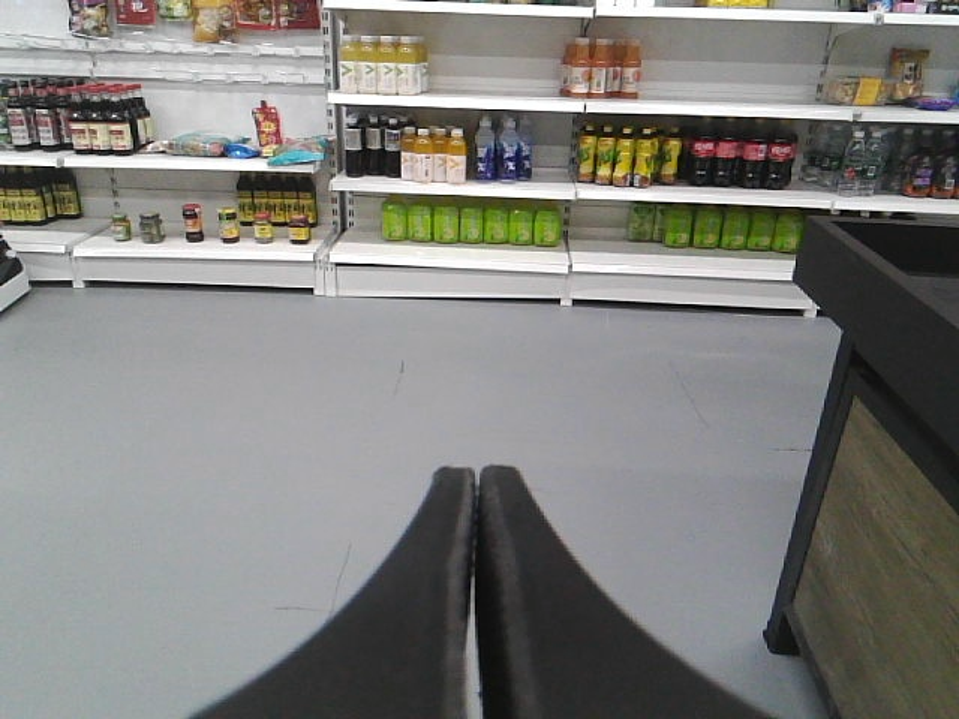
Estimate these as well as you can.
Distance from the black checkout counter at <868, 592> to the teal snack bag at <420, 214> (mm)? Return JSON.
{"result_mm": 2186}
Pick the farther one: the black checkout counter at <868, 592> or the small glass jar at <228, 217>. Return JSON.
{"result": "small glass jar"}
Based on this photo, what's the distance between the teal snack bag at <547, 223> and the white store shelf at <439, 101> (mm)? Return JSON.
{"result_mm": 623}
